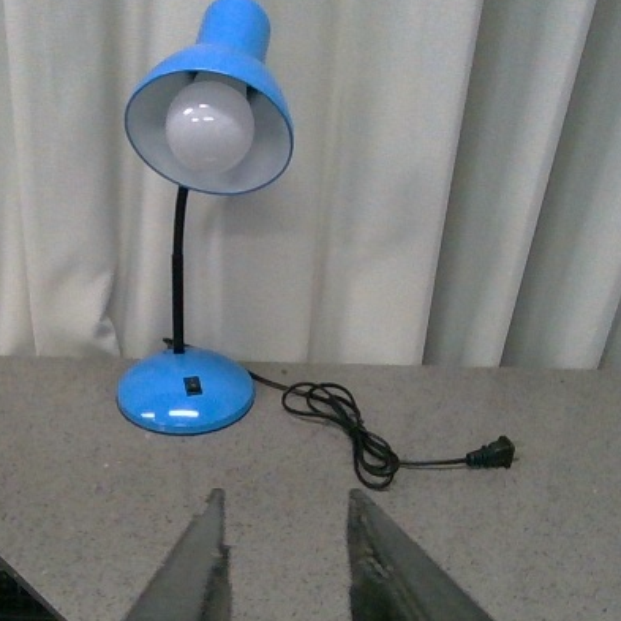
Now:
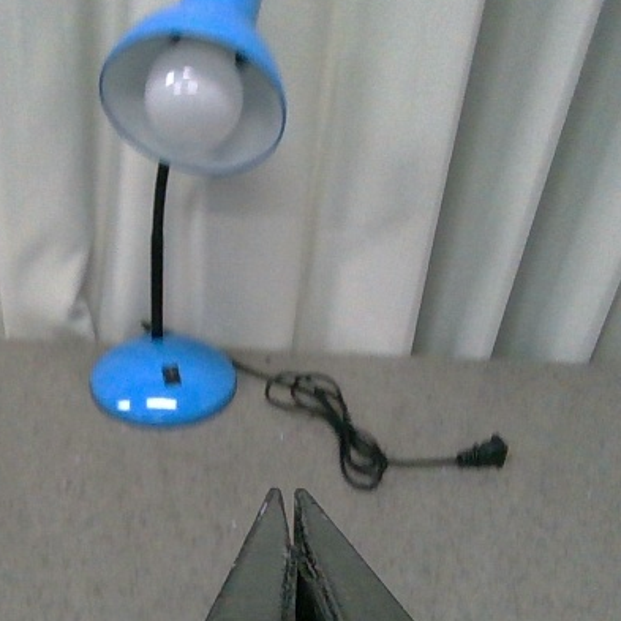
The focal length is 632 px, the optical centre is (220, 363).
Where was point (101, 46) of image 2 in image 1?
[124, 82]
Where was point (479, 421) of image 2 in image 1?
[488, 424]
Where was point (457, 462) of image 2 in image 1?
[466, 462]
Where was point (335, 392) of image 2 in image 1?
[349, 400]
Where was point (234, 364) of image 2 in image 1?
[252, 375]
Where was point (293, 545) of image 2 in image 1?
on the gripper
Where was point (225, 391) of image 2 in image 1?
[244, 400]
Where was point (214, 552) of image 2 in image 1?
[235, 547]
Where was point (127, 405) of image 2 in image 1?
[151, 415]
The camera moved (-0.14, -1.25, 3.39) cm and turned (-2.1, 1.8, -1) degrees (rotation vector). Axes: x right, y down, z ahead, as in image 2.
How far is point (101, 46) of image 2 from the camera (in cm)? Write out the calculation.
Match in image 1: (124, 82)
Lens distortion: small
Corrected for the turn = (124, 82) rotated by (2.1, -1.8, 1) degrees = (107, 50)
Disparity in x = 107 - 101 = 6 px, too small to triangulate
Depth by eye ≈ 53.3 cm
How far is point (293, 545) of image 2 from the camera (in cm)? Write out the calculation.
Match in image 1: it moves with the camera, so can't triangulate
Depth by eye ≈ 8.5 cm
